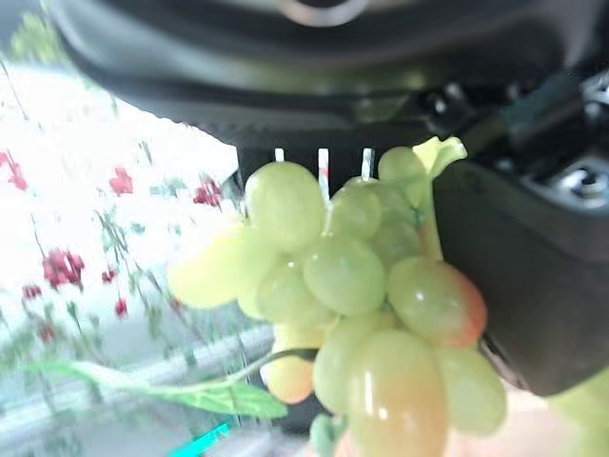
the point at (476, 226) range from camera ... 62 mm.
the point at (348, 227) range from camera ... 75 mm.
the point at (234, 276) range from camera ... 81 mm.
